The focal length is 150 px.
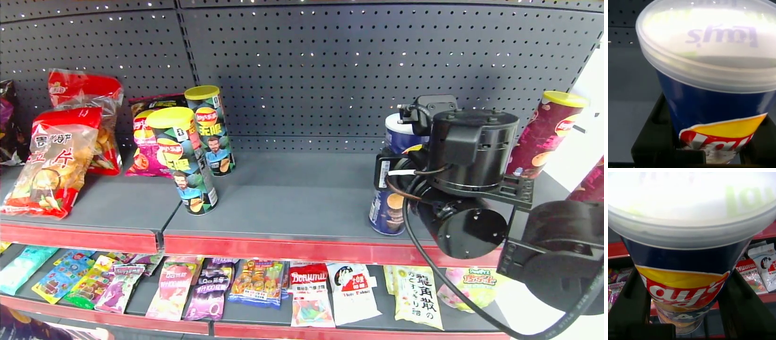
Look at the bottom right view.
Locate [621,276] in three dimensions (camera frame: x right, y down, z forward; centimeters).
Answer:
(-37.9, 11.3, 77.2)

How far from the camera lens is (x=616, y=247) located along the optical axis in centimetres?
36.0

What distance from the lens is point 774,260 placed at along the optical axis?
2.578 ft

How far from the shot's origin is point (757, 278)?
73.6 centimetres

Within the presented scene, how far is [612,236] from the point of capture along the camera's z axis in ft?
1.230

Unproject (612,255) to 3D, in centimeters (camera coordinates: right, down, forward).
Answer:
(-20.4, 0.0, 36.6)

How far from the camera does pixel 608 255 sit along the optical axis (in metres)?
0.365

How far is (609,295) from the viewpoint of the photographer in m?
0.688

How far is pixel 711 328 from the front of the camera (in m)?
0.934

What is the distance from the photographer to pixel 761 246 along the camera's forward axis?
81.8 cm

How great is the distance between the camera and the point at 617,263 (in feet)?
2.669
